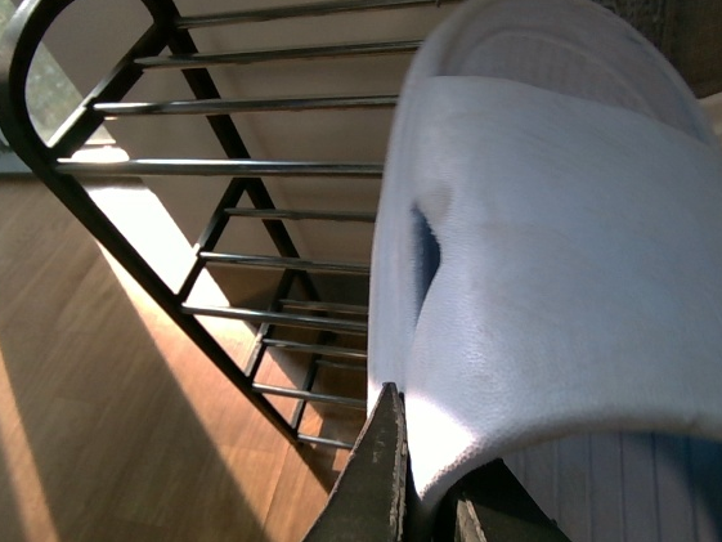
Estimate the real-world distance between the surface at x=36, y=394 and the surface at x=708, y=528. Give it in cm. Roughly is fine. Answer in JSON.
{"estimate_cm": 117}
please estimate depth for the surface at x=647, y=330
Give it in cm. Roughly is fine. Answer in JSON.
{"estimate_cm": 7}
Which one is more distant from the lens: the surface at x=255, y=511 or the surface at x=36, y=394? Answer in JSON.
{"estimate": "surface at x=36, y=394"}
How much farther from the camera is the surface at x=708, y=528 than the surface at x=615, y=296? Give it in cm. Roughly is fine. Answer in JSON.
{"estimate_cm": 4}
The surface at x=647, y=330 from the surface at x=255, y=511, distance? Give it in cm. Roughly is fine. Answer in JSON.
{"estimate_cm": 81}
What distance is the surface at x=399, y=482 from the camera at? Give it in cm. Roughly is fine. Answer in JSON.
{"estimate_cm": 7}
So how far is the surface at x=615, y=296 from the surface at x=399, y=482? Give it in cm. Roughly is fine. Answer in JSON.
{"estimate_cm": 4}
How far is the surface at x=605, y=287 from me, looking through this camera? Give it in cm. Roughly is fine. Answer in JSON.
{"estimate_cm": 7}
